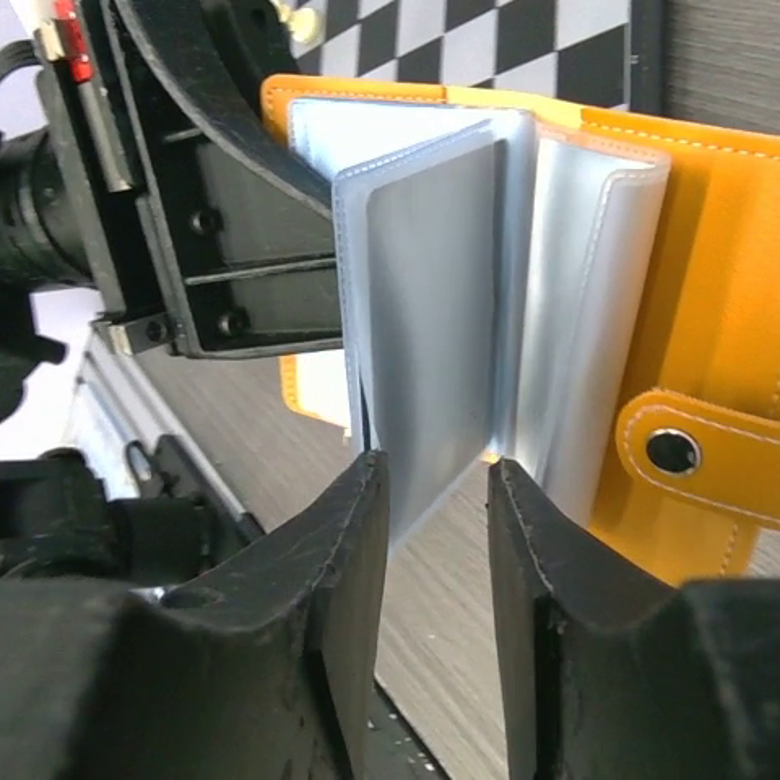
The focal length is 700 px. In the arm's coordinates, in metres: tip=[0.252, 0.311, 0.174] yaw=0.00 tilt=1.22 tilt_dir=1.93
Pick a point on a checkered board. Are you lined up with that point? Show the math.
Checkered board: at (574, 49)
Where the gripper would land if it went straight down: (436, 471)
Offset right in the picture ≈ -0.043 m (as if seen from straight overhead; perspective puts the point's pixel right of the landing spot)
Offset up in the picture ≈ 0.195 m
Picture right, in the arm's axes = (cos(yaw), sin(yaw)) = (cos(0.00), sin(0.00)) = (1.000, 0.000)
Picture up, in the arm's axes = (-sin(yaw), cos(yaw)) = (0.000, 1.000)
Move = offset right × picture right + offset up × picture up = -0.043 × (1.000, 0.000) + 0.195 × (0.000, 1.000) = (-0.043, 0.195) m
Goal = tip + move = (0.252, 0.311) + (-0.043, 0.195) = (0.209, 0.506) m
Distance to move = √((-0.043)² + 0.195²) = 0.200 m
Lined up (within 0.02 m)? 0.200 ≥ 0.02, so no
